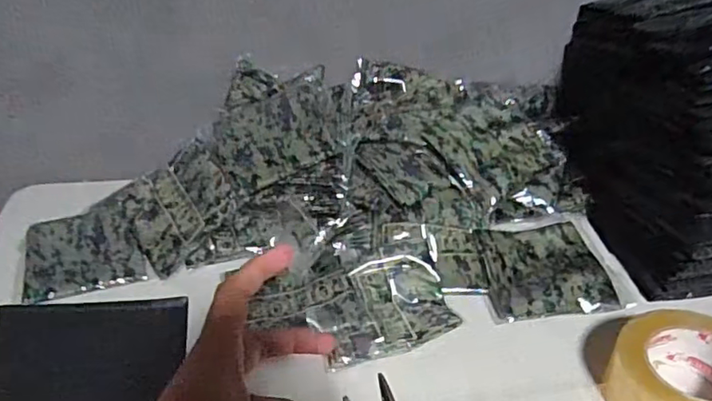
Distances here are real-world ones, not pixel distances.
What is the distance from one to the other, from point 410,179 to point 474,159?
0.079 m

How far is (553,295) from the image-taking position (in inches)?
22.22

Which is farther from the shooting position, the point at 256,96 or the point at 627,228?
the point at 256,96

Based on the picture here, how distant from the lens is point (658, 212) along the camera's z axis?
1.887 ft

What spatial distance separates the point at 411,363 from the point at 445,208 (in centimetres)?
18.8

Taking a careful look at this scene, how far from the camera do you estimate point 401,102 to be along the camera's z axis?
706 mm

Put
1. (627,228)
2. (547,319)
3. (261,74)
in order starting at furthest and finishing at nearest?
(261,74) → (627,228) → (547,319)

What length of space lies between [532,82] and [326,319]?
41.1cm

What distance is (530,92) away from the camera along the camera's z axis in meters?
0.739

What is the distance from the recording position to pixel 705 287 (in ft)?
1.899

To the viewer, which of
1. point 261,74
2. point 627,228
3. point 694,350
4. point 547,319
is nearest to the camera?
point 694,350

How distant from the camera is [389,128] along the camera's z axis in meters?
0.665

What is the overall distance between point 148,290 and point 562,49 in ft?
1.872

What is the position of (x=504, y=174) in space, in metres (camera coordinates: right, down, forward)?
(0.163, -0.027, 0.648)

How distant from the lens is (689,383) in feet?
1.663

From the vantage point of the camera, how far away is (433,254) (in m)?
0.610

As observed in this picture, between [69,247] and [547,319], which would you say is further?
[69,247]

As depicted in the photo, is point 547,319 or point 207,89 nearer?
point 547,319

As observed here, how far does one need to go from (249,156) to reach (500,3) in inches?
13.98

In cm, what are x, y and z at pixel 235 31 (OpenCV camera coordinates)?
(-14.0, -19.3, 68.2)

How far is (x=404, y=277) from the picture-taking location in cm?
58.4

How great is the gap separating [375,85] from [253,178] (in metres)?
0.205

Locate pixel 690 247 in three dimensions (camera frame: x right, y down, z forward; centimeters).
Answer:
(31.0, 4.5, 54.3)
